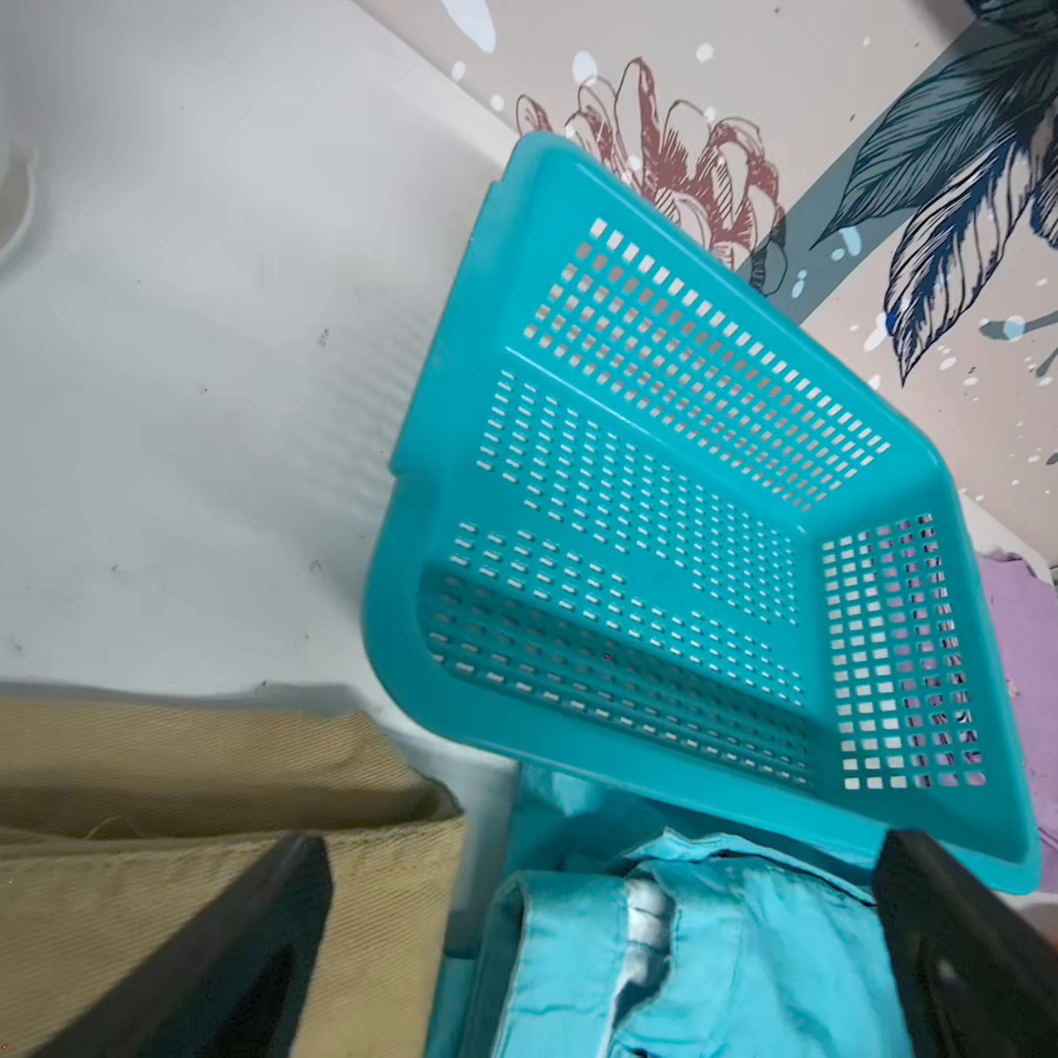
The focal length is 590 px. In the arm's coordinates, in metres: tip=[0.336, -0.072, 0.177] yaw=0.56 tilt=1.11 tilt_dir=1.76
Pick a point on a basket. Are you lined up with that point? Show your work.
Basket: pixel (673, 592)
Where the gripper would land if lowered straight down: (369, 868)
Gap right in the image ≈ 0.162 m
Gap up in the image ≈ 0.139 m
Image right, in the arm's axes = (cos(yaw), sin(yaw)) = (cos(0.56), sin(0.56)) = (0.847, 0.531)
Image up, in the arm's axes = (-sin(yaw), cos(yaw)) = (-0.531, 0.847)
Move = gap right × image right + gap up × image up = 0.162 × (0.847, 0.531) + 0.139 × (-0.531, 0.847) = (0.063, 0.204) m
Target = tip + move = (0.336, -0.072) + (0.063, 0.204) = (0.399, 0.132) m
Distance to move = √(0.063² + 0.204²) = 0.214 m
Lined up (within 0.02 m)? 0.214 ≥ 0.02, so no
